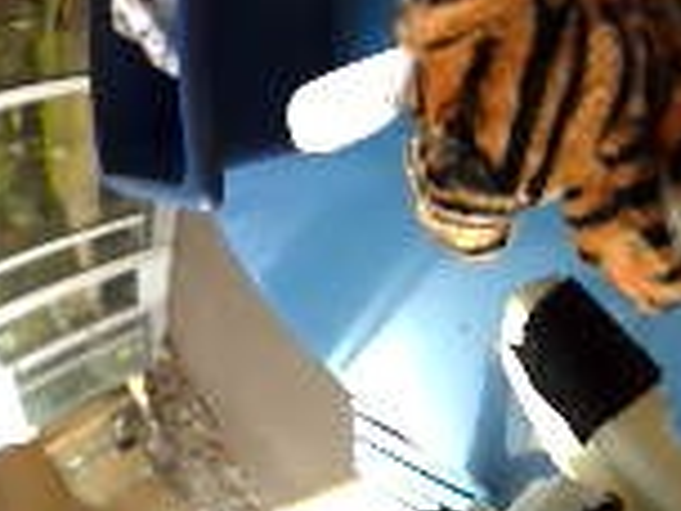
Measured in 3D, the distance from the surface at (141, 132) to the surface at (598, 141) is 36 cm.
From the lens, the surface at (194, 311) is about 287 cm away.
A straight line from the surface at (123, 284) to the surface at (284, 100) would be 326 cm long.
